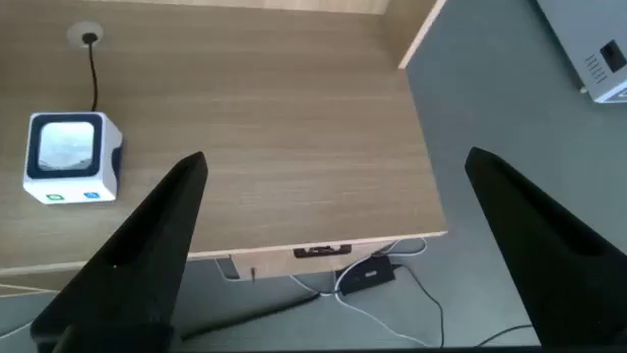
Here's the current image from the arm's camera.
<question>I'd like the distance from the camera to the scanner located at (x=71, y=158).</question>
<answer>It's 43.7 cm away.</answer>
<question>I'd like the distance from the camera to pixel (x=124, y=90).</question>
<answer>It's 53.6 cm away.</answer>
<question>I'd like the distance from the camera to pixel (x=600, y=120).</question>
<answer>It's 166.5 cm away.</answer>
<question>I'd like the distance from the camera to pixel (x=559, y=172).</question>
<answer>It's 151.1 cm away.</answer>
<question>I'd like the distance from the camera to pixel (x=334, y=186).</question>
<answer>It's 55.4 cm away.</answer>
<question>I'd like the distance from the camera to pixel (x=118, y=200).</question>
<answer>It's 47.2 cm away.</answer>
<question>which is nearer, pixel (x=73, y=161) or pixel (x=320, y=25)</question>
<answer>Pixel (x=73, y=161) is the nearer one.</answer>
